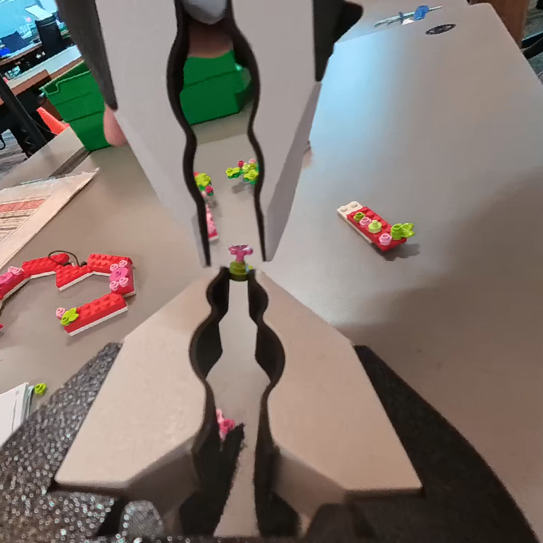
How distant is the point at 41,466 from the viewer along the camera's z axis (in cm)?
5.9

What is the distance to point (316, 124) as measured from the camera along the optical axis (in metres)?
0.44

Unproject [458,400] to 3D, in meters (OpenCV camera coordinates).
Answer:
(0.081, 0.058, 0.168)

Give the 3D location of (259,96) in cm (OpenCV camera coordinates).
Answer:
(-0.5, -5.8, 13.2)

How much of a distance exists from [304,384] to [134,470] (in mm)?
40

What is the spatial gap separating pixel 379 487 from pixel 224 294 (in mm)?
80

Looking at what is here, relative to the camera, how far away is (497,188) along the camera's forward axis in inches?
10.88

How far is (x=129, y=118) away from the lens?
5.10 inches

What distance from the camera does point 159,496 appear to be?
0.203 ft

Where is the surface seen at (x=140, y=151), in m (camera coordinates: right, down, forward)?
(-0.048, -0.042, 0.134)

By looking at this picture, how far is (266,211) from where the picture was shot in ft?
0.47

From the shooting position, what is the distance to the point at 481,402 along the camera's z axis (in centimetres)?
16.5

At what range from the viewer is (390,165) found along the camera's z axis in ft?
1.10

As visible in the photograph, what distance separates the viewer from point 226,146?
1.524 feet
